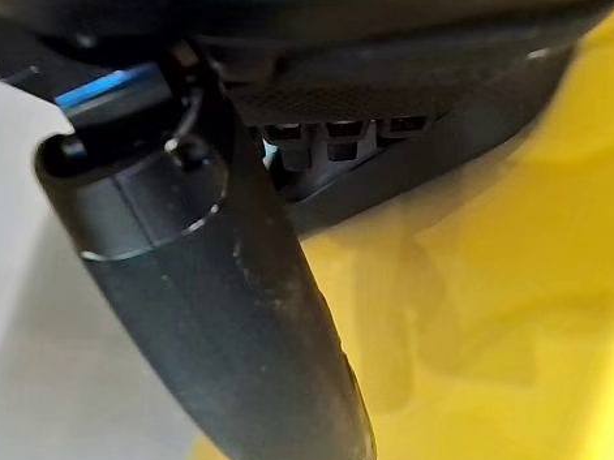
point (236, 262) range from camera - 0.054 m
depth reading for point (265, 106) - 0.070 m
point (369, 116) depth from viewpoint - 0.074 m
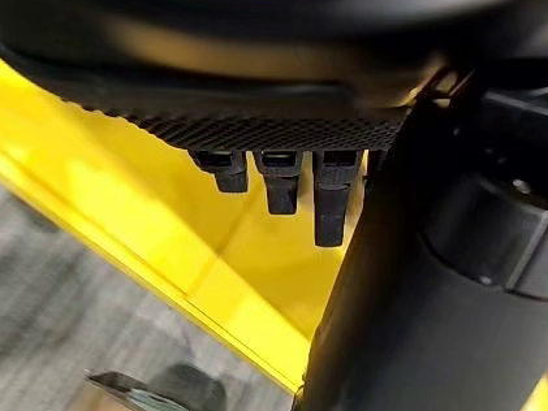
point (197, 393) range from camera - 0.792 m
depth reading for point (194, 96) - 0.067 m
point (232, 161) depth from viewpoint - 0.160 m
